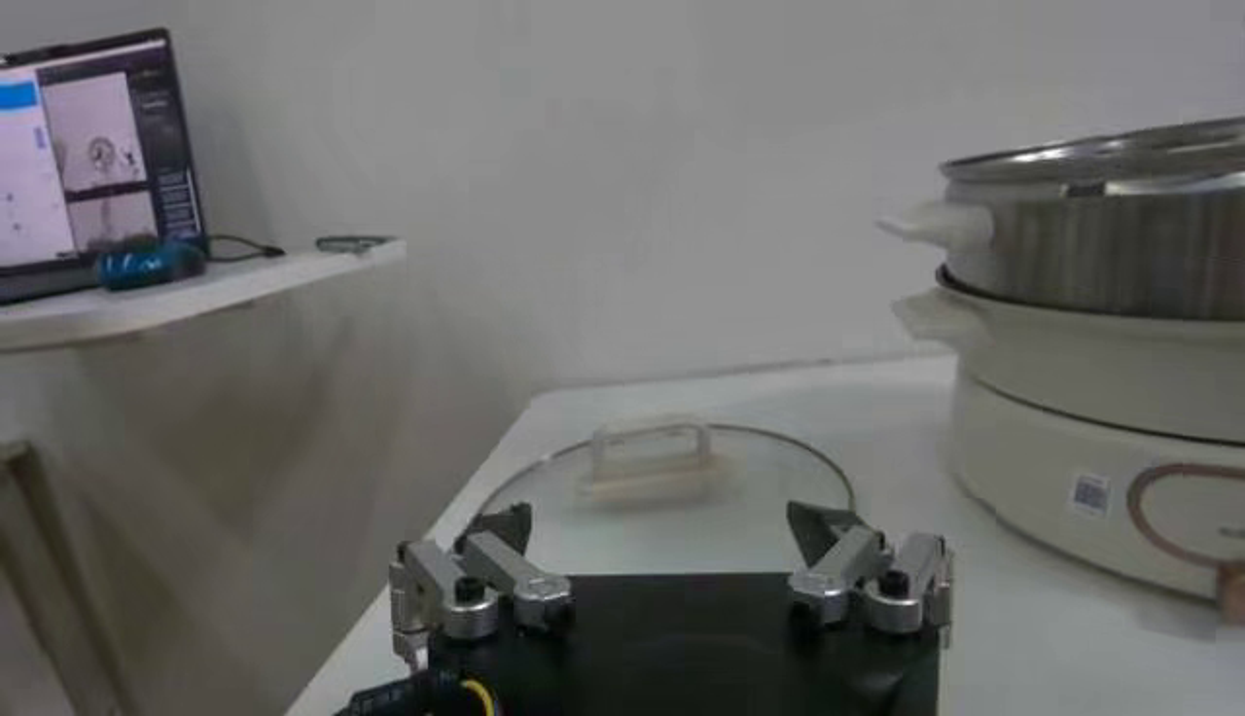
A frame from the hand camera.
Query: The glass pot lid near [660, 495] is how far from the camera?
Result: The depth is 50.2 centimeters.
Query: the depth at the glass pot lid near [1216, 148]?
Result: 25.4 centimeters from the camera.
